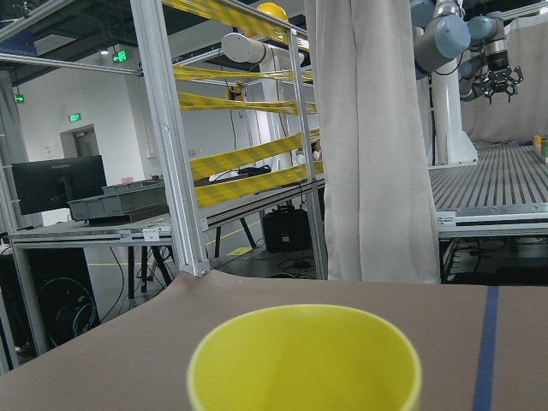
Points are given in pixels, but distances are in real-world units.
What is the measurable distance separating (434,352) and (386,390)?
7.69 inches

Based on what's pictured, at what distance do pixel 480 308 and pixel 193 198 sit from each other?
43.8 centimetres

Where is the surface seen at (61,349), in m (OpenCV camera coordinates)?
(-0.243, 0.162, 0.453)

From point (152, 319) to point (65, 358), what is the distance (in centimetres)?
10.5

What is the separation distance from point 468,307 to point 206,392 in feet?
1.063

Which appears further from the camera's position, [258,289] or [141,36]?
[141,36]

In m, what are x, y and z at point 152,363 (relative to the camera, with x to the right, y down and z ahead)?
(-0.118, 0.152, 0.387)

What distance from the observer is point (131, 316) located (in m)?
0.529

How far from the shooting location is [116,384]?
1.183 feet

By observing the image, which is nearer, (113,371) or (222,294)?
(113,371)

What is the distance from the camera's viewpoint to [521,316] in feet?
1.176

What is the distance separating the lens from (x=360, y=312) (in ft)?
0.545

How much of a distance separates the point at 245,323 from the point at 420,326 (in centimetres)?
25.6

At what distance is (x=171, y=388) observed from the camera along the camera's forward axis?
33.9 cm

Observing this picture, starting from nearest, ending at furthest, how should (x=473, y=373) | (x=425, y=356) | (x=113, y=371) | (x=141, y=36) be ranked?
(x=473, y=373)
(x=425, y=356)
(x=113, y=371)
(x=141, y=36)

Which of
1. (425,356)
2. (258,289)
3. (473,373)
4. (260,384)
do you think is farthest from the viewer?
(258,289)

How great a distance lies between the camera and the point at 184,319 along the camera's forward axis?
0.484 metres

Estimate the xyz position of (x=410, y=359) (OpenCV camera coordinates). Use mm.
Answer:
(50, 56, 147)

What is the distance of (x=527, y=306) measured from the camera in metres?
0.374

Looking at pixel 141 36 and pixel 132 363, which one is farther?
pixel 141 36

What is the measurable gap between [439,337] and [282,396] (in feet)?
0.726

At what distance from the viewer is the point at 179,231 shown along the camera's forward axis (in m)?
0.630

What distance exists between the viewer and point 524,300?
1.272 feet
